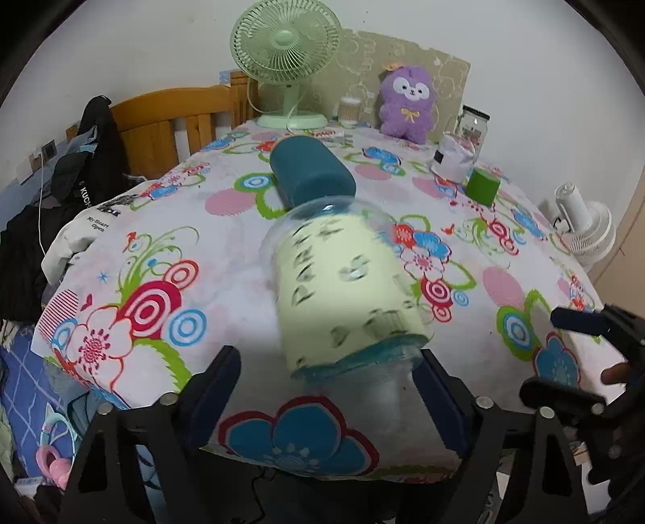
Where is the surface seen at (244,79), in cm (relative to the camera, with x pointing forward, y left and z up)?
(46.3, 21.1, 52.9)

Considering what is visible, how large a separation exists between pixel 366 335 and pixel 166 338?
0.124m

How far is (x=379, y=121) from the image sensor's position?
56.9 cm

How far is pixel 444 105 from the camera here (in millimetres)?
496

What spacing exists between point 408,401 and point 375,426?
0.024m

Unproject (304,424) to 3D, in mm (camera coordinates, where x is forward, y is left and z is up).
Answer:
(109, 10, -71)

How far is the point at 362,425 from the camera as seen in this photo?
11.1 cm

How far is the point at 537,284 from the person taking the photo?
203 mm

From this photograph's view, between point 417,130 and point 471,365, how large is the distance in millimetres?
555

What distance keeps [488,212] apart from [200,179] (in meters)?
0.406

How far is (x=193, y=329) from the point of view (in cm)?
13.7

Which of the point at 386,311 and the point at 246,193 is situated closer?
the point at 386,311

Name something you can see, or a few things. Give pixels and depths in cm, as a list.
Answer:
- pale yellow printed sleeve (346,290): 9.3 cm

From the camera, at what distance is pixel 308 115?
50.7cm

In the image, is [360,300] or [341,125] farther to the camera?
[341,125]

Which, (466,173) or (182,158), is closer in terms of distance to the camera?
(466,173)

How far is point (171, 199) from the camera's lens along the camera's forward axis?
23.8cm

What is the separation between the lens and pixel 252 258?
0.185 metres
